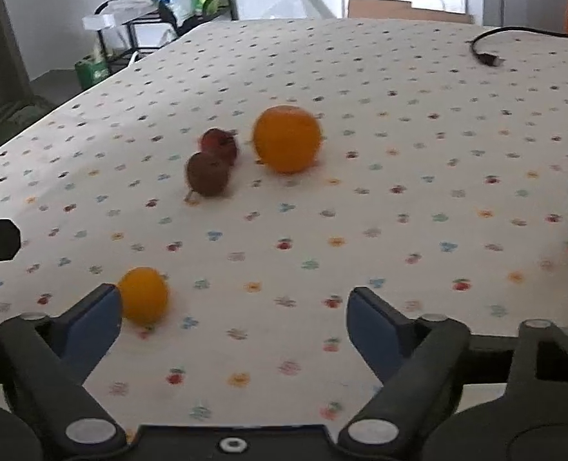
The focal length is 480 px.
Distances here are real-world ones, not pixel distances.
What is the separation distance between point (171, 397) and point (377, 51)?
1.205 ft

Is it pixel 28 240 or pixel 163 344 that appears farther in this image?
pixel 28 240

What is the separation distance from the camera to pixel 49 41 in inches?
92.15

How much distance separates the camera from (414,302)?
199 millimetres

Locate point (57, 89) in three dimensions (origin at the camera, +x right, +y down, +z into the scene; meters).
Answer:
(-1.231, -0.756, 2.342)

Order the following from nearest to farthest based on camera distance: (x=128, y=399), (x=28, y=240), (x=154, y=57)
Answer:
(x=128, y=399)
(x=28, y=240)
(x=154, y=57)

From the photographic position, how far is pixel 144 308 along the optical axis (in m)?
0.197

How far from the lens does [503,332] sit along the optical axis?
17.9cm

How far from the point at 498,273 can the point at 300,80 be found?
25.3 cm

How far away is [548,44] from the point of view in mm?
409

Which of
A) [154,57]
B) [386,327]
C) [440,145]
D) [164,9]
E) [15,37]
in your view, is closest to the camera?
[386,327]

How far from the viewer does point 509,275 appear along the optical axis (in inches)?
7.87

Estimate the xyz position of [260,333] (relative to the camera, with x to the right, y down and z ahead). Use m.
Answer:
(-0.009, 0.043, 0.197)

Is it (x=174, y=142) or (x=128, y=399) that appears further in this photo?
(x=174, y=142)

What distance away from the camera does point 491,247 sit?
21.6 cm

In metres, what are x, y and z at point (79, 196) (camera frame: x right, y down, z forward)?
(-0.132, -0.021, 0.293)

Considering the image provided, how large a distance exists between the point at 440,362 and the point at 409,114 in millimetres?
271

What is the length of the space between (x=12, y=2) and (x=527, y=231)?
9.252 feet

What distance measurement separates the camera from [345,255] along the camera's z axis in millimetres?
229

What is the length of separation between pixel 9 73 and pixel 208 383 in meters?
2.793

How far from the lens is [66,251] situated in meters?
0.249

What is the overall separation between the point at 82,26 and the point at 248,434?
260.8 cm

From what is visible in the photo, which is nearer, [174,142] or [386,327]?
[386,327]
